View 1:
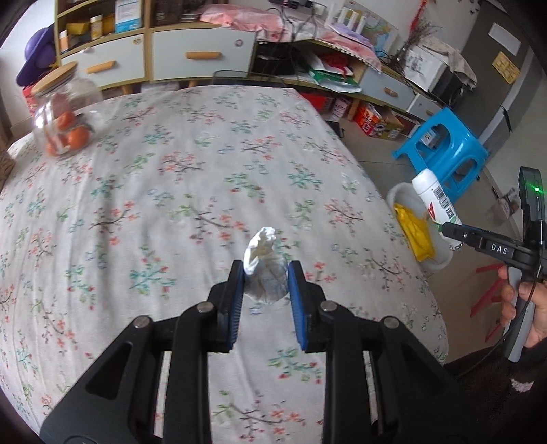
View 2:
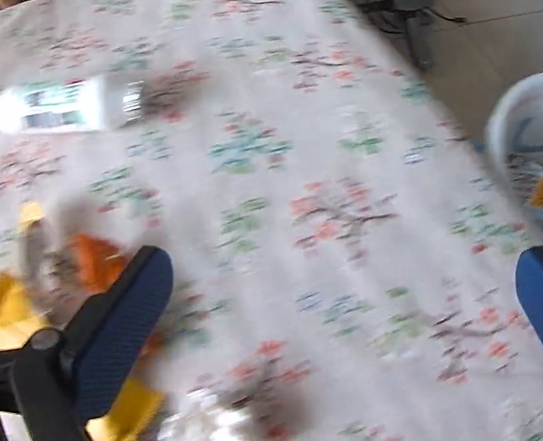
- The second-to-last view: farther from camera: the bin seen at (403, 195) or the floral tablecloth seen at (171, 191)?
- The bin.
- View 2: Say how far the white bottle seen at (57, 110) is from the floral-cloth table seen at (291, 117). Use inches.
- 6.0 in.
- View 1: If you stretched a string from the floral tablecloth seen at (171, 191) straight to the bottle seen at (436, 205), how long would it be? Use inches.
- 12.6 in.
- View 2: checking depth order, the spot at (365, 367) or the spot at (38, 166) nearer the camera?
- The spot at (365, 367).
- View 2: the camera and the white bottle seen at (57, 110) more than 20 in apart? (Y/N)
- N.
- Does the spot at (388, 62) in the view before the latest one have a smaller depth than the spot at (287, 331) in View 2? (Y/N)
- N.
